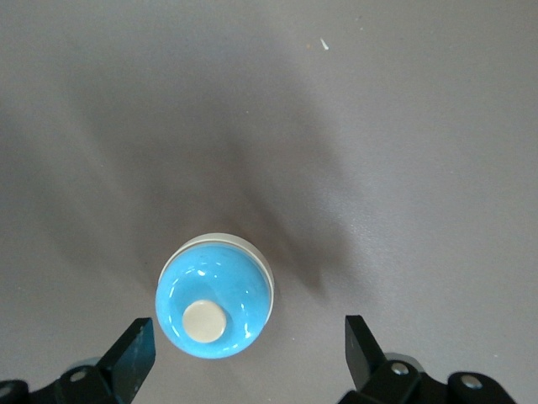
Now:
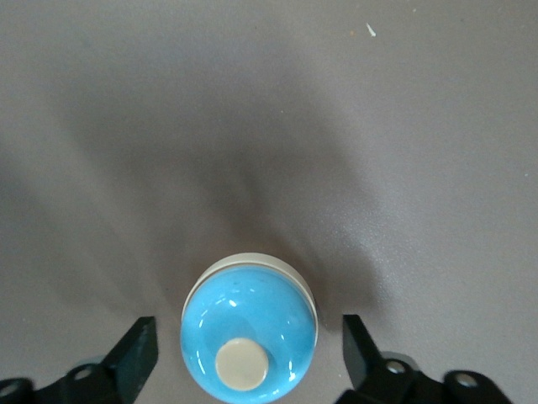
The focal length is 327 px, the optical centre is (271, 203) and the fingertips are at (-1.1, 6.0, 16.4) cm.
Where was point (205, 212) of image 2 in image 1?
[193, 193]
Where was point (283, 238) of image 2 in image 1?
[262, 218]
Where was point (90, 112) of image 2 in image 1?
[95, 105]
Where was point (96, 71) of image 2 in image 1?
[100, 70]
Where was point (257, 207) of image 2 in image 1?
[240, 190]
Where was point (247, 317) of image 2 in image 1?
[212, 284]
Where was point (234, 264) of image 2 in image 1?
[205, 242]
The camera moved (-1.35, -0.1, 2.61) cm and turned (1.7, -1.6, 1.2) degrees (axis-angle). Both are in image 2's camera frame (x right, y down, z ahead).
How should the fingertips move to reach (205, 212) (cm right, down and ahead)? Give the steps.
Match in image 1: (193, 193)
Lens distortion: small
Without the rotation = (193, 193) rotated by (-1.7, 1.6, -1.2) degrees = (203, 204)
Disparity in y = 204 − 212 = -8 px, too small to triangulate
Depth by eye ≈ 15.5 cm
Right of the camera = (x − centre x) × depth / focal length = (205 − 271) × 15.5 / 327 = -3.1 cm
Down from the camera = (y − centre y) × depth / focal length = (212 − 203) × 15.5 / 327 = 0.4 cm
Offset = (right, down, depth) − fingertips = (-3.1, 0.4, 15.5) − (-1.1, 6.0, 16.4) = (-2.0, -5.6, -0.9) cm
If I closed now, would that point be between the fingertips? no
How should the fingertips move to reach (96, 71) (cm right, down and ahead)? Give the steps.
Match in image 1: (100, 70)
Lens distortion: too large to triangulate
Depth by eye ≈ 15.0 cm
Right of the camera = (x − centre x) × depth / focal length = (96 − 271) × 15.0 / 327 = -8.0 cm
Down from the camera = (y − centre y) × depth / focal length = (71 − 203) × 15.0 / 327 = -6.1 cm
Offset = (right, down, depth) − fingertips = (-8.0, -6.1, 15.0) − (-1.1, 6.0, 16.4) = (-6.9, -12.1, -1.4) cm
If I closed now, would that point be between the fingertips? no
